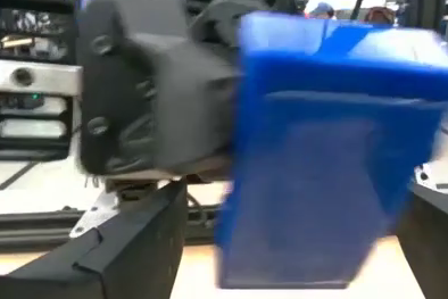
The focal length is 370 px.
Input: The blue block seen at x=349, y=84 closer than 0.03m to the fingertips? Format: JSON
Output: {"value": false}
